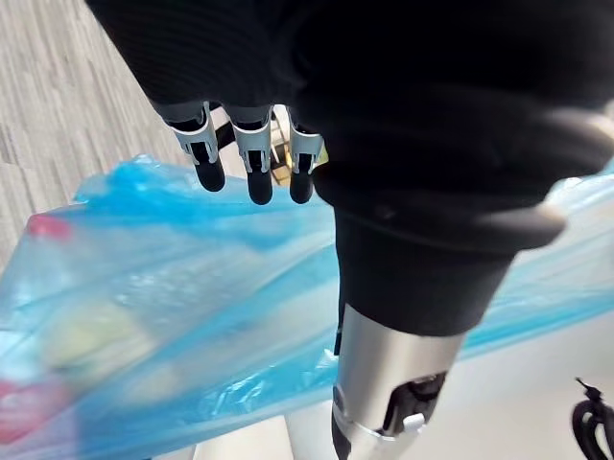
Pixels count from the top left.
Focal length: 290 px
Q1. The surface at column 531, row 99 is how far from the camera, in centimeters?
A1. 5.0cm

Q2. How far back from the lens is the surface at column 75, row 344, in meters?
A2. 0.139m

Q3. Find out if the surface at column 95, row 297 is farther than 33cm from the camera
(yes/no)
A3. No

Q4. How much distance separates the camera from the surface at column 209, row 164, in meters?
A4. 0.162m

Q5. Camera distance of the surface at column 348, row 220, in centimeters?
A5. 6.3cm

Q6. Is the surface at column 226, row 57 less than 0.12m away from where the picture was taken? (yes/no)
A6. Yes

